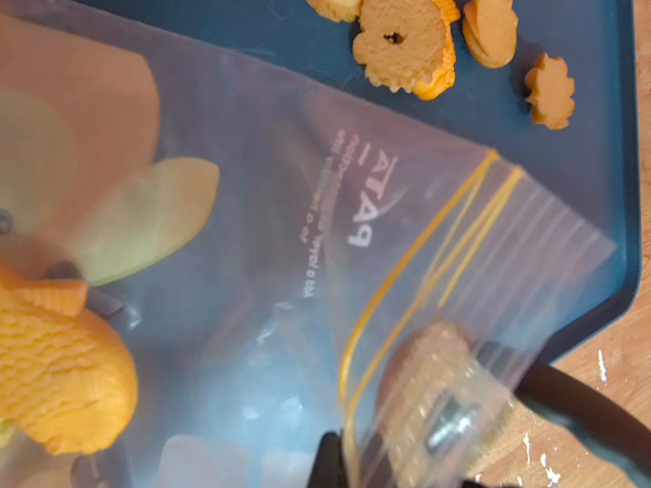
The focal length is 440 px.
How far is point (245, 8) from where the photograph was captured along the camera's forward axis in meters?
0.170

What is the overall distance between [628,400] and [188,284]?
0.393 metres

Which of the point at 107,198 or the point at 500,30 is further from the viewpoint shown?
the point at 500,30

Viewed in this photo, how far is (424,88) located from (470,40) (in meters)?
0.052

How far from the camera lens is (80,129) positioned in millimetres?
144

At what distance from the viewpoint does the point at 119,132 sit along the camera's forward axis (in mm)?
149

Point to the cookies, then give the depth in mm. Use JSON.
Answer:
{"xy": [403, 36], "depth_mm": 188}

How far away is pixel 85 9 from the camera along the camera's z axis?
0.143m

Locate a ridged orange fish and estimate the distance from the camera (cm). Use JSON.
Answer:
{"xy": [41, 350], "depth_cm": 13.8}

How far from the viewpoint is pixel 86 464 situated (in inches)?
6.22

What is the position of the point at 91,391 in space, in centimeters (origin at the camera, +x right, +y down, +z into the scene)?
(-7.0, 4.1, 14.4)

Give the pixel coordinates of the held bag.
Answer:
(267,206)

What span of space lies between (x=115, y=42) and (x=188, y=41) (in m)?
0.024

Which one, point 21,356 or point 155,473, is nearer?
point 21,356

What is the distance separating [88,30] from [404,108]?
13.6cm

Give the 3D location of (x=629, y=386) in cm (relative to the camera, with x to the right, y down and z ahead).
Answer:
(26.3, 11.4, 37.4)

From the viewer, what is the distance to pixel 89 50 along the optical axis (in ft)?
0.473

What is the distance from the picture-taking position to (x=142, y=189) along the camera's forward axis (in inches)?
6.08

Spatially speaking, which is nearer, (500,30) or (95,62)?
(95,62)

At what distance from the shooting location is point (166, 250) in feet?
0.527
